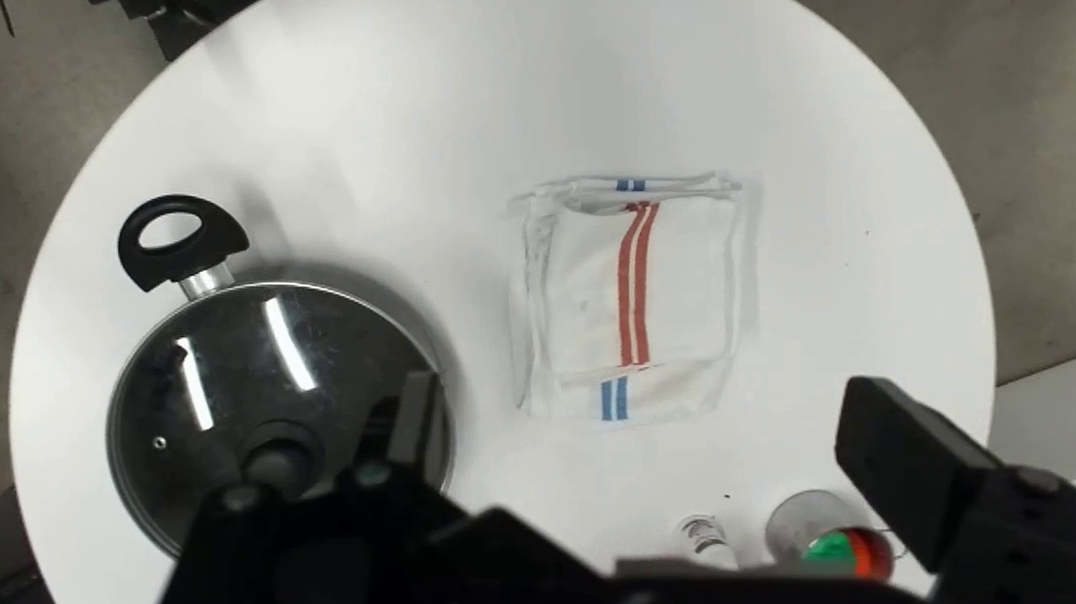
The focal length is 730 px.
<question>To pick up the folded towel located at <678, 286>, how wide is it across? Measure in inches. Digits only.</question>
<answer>7.6</answer>
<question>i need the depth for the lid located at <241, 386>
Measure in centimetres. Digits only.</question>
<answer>52.3</answer>
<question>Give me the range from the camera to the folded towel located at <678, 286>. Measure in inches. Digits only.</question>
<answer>23.4</answer>
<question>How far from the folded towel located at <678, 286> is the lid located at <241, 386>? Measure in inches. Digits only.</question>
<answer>13.7</answer>
